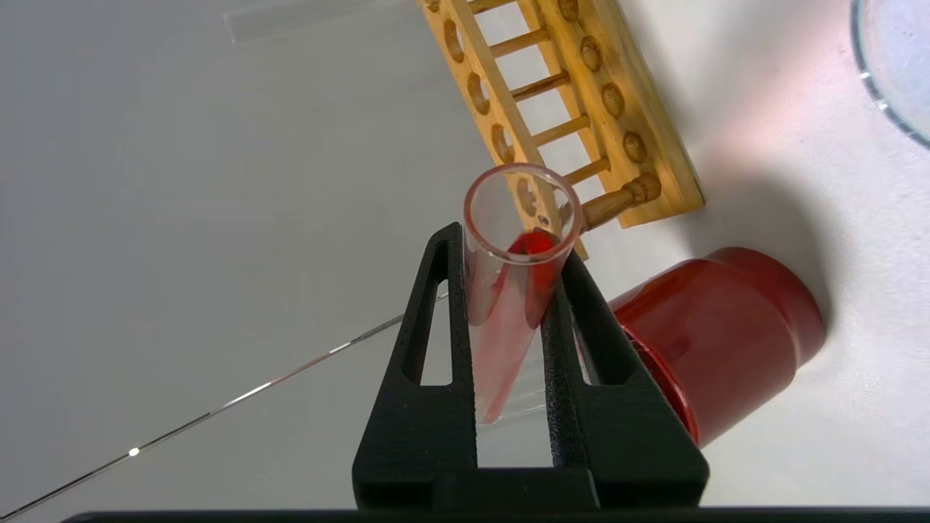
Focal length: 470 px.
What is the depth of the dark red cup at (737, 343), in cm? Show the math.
Physical size: about 7.3 cm
Endpoints: (685, 261), (772, 397)
Apparent size = sqrt((772 - 685)^2 + (397 - 261)^2) = 161 px
Depth = focal length * physical size / apparent size = 470 * 7.3 / 161 = 21.3 cm
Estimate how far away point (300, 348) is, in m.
0.406
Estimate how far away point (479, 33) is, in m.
0.229
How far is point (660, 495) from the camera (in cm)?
6.6
